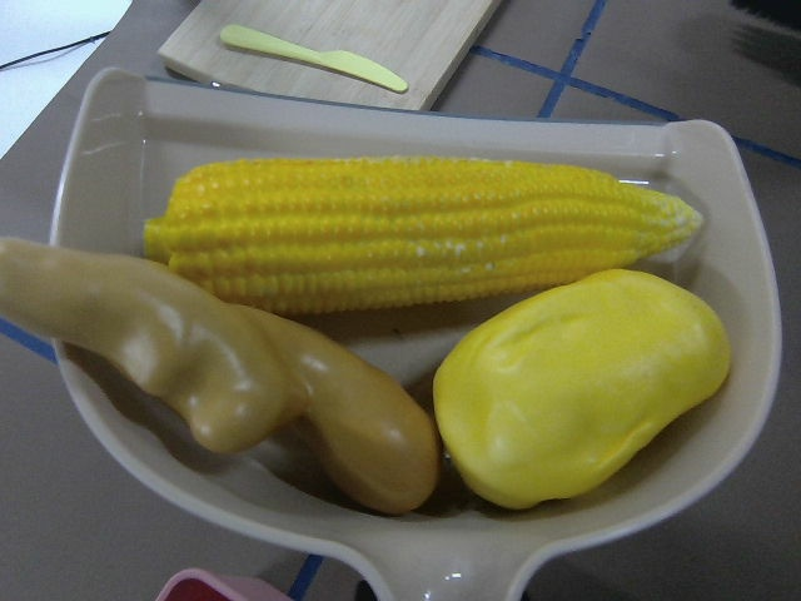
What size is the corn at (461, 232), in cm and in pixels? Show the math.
Physical size ~ 18.6 cm
Opposite edges: (145, 238), (694, 229)
Apparent size = sqrt((694 - 145)**2 + (238 - 229)**2) = 549 px
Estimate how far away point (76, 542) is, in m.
0.382
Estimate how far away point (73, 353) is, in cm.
14.8
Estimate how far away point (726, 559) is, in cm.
35.7
